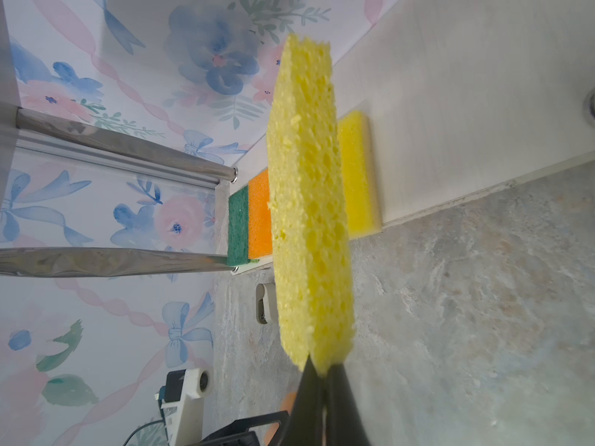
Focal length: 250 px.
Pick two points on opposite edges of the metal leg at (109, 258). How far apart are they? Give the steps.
Physical size ≈ 3.4 cm
Edges: (109, 248), (110, 276)
Size in the image = √((110 − 109)² + (276 − 248)²) = 28 px
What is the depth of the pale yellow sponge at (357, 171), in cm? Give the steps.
Physical size ≈ 11.8 cm
Edges: (351, 111), (365, 235)
Size in the image = √((365 − 351)² + (235 − 111)²) = 125 px
Distance from the camera = focal length × physical size ÷ size in the image = 250 × 11.8 ÷ 125 = 23.6 cm
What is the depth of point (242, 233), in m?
0.387
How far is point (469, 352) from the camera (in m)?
0.227
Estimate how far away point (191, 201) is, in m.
0.729
